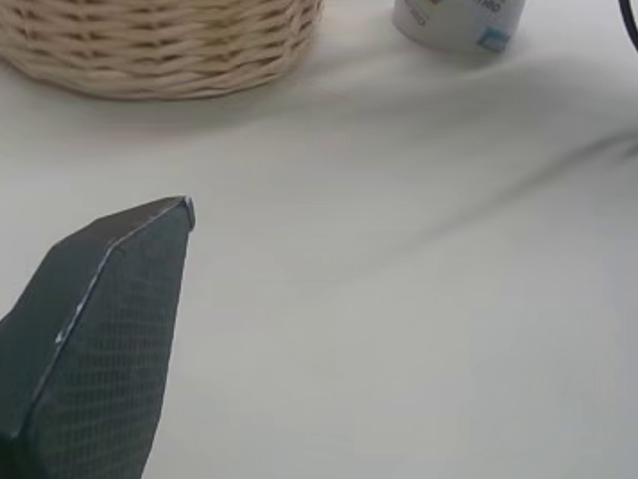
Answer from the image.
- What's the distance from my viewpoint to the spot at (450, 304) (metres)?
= 0.286
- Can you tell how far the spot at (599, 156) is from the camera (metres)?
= 0.370
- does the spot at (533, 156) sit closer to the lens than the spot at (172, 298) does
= No
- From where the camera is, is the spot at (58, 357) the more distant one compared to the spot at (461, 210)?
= No
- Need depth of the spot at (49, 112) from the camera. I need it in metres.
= 0.335
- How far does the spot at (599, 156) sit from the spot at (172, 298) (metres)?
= 0.327
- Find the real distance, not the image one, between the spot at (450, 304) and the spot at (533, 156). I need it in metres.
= 0.120
